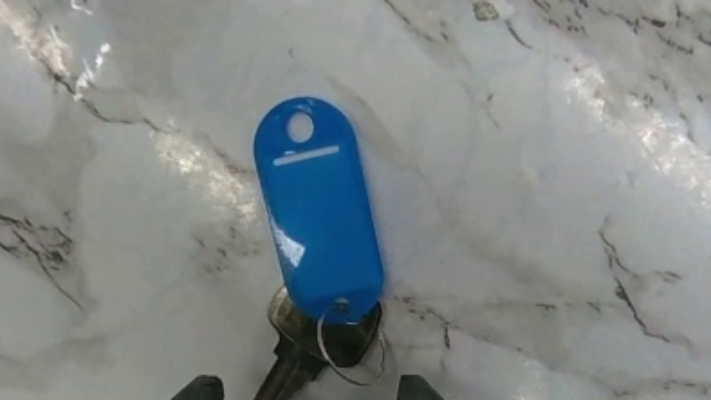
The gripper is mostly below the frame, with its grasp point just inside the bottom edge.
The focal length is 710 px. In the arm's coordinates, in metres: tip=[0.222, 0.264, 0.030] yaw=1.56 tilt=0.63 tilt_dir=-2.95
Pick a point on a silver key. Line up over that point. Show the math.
Silver key: pixel (287, 370)
Going straight down, the gripper lands at: (318, 370)
Offset right in the picture ≈ -0.008 m
Offset up in the picture ≈ 0.000 m
Picture right, in the arm's axes = (cos(yaw), sin(yaw)) = (cos(1.56), sin(1.56)) = (0.011, 1.000)
Picture up, in the arm's axes = (-sin(yaw), cos(yaw)) = (-1.000, 0.011)
Move = offset right · picture right + offset up · picture up = -0.008 · (0.011, 1.000) + 0.000 · (-1.000, 0.011) = (0.000, -0.008) m
New position = tip + move = (0.222, 0.264) + (0.000, -0.008) = (0.222, 0.256) m
Distance to move = √(0.000² + (-0.008)²) = 0.008 m
Lined up before the move (within 0.02 m)? 0.008 < 0.02, so yes
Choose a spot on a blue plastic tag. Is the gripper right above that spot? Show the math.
Blue plastic tag: pixel (318, 224)
Going straight down, the gripper lands at: (318, 370)
Offset right in the picture ≈ 0.002 m
Offset up in the picture ≈ 0.035 m
Picture right, in the arm's axes = (cos(yaw), sin(yaw)) = (cos(1.56), sin(1.56)) = (0.011, 1.000)
Picture up, in the arm's axes = (-sin(yaw), cos(yaw)) = (-1.000, 0.011)
Move = offset right · picture right + offset up · picture up = 0.002 · (0.011, 1.000) + 0.035 · (-1.000, 0.011) = (-0.035, 0.002) m
New position = tip + move = (0.222, 0.264) + (-0.035, 0.002) = (0.187, 0.266) m
Distance to move = √((-0.035)² + 0.002²) = 0.035 m
Lined up (within 0.02 m)? 0.035 ≥ 0.02, so no
